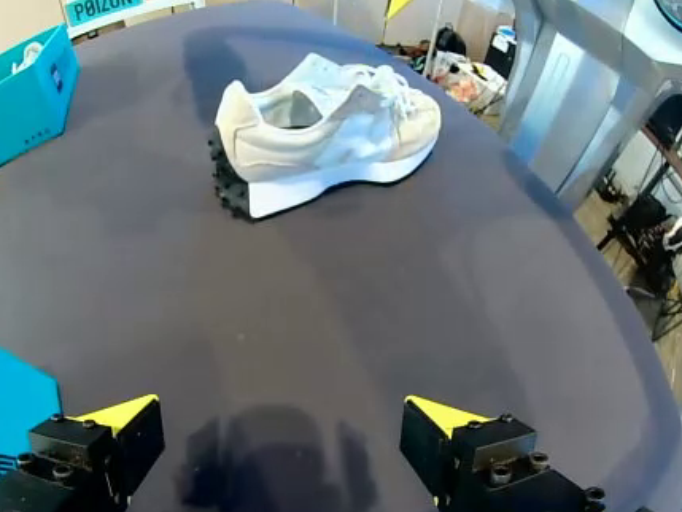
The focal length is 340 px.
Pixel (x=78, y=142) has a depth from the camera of 363 mm.
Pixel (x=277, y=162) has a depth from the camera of 274 mm.
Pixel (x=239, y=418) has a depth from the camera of 210 mm.
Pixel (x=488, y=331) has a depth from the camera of 283 mm.
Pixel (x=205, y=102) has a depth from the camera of 435 mm.
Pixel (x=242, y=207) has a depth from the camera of 304 mm.
